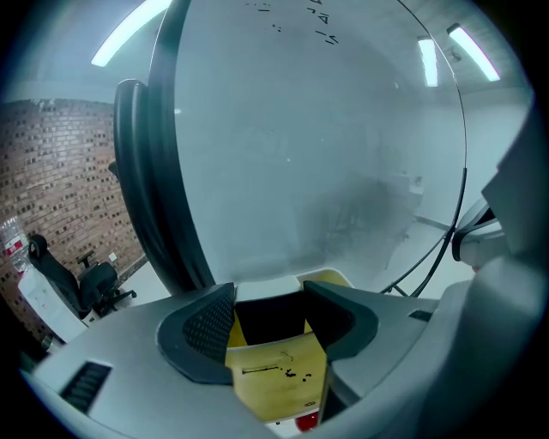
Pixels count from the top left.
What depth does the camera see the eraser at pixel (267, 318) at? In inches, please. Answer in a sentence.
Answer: The range from the camera to the eraser at pixel (267, 318) is 3.2 inches.
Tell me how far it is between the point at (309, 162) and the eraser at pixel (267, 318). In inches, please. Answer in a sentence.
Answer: From the point at (309, 162) to the eraser at pixel (267, 318) it is 4.6 inches.
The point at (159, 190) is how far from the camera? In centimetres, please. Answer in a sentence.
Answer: From the lens, the point at (159, 190) is about 6.5 centimetres away.
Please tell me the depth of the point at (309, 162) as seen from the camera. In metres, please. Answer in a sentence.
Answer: Seen from the camera, the point at (309, 162) lies at a depth of 0.085 metres.
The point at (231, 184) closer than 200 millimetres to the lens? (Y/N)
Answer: Y
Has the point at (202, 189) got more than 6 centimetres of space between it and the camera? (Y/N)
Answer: Y
